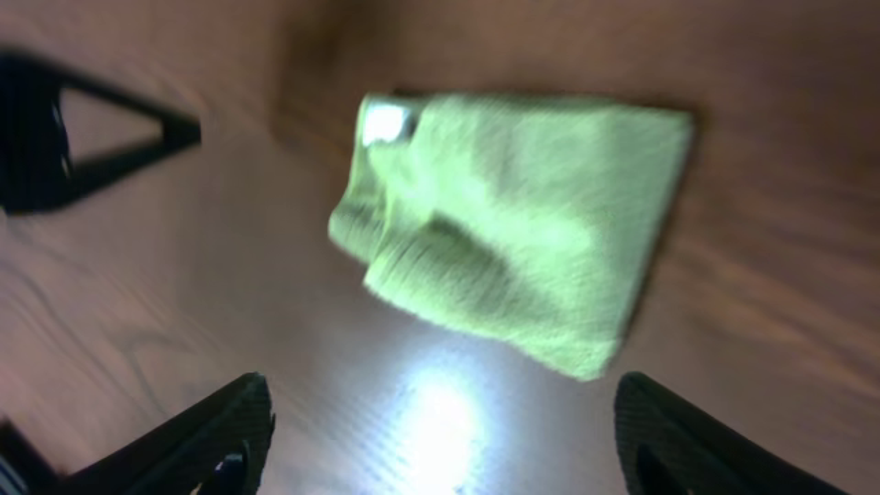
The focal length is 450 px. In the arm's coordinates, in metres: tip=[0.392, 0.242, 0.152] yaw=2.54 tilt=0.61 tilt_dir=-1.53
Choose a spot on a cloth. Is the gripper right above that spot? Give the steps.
Cloth: pixel (497, 217)
Where the gripper would land: (543, 327)
Offset right in the picture ≈ -0.022 m
Offset up in the picture ≈ 0.055 m
Picture right, in the arm's axes = (cos(yaw), sin(yaw)) = (cos(2.54), sin(2.54)) = (-0.824, 0.566)
Picture up, in the arm's axes = (-sin(yaw), cos(yaw)) = (-0.566, -0.824)
Move = offset right × picture right + offset up × picture up = -0.022 × (-0.824, 0.566) + 0.055 × (-0.566, -0.824) = (-0.013, -0.058) m
New position = tip + move = (0.392, 0.242) + (-0.013, -0.058) = (0.379, 0.184) m
Distance to move = √((-0.013)² + (-0.058)²) = 0.059 m
Lined up (within 0.02 m)? 0.059 ≥ 0.02, so no
